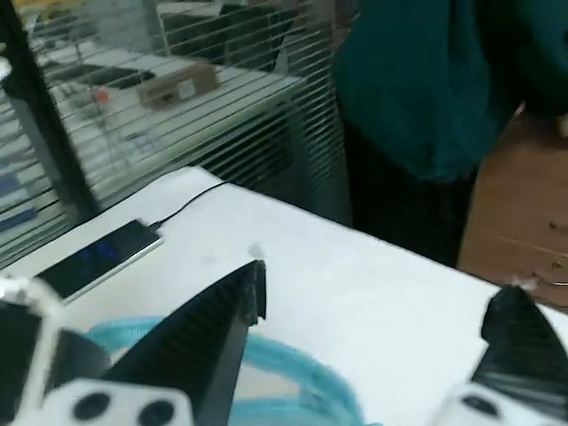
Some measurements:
Operator: Nearer to camera: the spot at column 153, row 194, or the spot at column 215, row 319?
Robot: I'd say the spot at column 215, row 319.
Operator: Nearer to camera: the spot at column 149, row 109, or the phone at column 98, row 257?
Robot: I'd say the phone at column 98, row 257.
Operator: Nearer to camera: the spot at column 429, row 262, or the spot at column 4, row 109?
Robot: I'd say the spot at column 429, row 262.
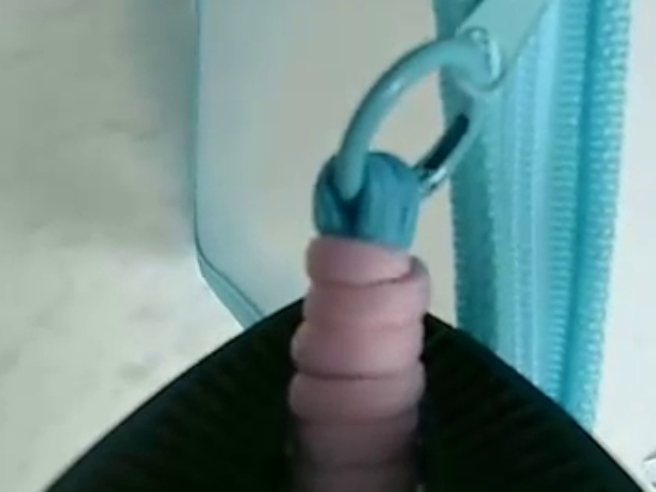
Operator: Nearer to camera: the spot at column 385, row 470, or the spot at column 300, row 135?
Robot: I'd say the spot at column 385, row 470.
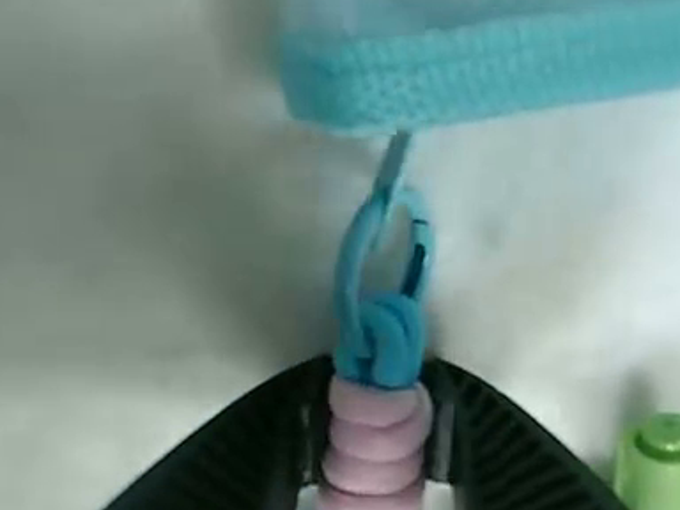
Operator: Nearer to camera: the pouch at column 594, row 61, or the spot at column 610, row 280?
Robot: I'd say the pouch at column 594, row 61.
